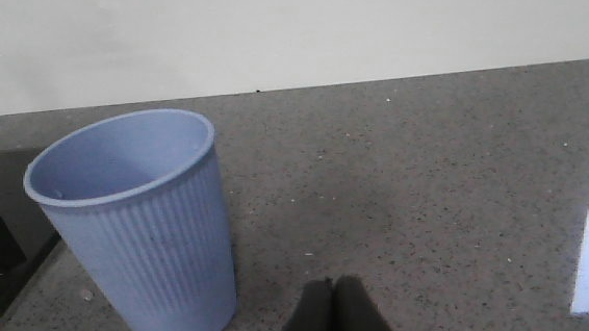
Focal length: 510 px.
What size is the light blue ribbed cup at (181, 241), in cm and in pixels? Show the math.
Actual size ≈ 12.1 cm
Endpoints: (93, 124), (234, 310)
Size in the image = √((234 - 93)² + (310 - 124)²) = 233 px
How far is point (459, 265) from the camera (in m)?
0.292
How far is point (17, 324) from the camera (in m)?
0.298
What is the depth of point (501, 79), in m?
0.488
